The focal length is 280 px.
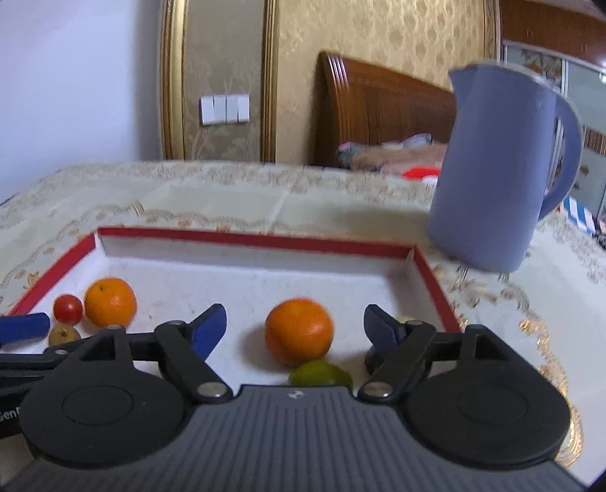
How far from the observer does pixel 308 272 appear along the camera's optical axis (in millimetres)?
249

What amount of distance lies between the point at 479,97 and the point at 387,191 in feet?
0.825

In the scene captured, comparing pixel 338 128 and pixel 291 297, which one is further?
pixel 338 128

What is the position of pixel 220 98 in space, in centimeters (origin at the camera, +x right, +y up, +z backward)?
(-24.9, 46.9, -82.4)

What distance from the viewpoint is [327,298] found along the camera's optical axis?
223mm

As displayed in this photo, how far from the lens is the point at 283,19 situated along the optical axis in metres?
0.837

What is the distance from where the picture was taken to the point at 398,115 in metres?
1.265

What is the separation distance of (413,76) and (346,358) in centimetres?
161.5

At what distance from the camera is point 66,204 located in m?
0.376

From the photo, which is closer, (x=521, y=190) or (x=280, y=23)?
(x=521, y=190)

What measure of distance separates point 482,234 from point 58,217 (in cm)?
59.1

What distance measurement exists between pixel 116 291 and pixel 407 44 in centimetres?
174.7

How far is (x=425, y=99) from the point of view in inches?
54.08

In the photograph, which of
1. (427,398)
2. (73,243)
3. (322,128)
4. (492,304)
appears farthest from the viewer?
(322,128)

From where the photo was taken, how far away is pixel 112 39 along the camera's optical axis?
583mm

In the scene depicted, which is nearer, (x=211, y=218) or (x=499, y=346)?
(x=499, y=346)

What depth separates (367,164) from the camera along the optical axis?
0.975 metres

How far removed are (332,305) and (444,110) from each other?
6.040 ft

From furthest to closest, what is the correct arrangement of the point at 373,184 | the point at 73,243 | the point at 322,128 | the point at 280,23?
the point at 322,128 > the point at 280,23 > the point at 373,184 > the point at 73,243

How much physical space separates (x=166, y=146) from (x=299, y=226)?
680 millimetres

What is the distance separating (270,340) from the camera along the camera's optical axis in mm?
162

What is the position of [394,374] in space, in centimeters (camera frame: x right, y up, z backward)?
(2.5, -3.4, -6.2)

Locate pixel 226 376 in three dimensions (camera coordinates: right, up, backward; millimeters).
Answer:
(-43, -84, -157)
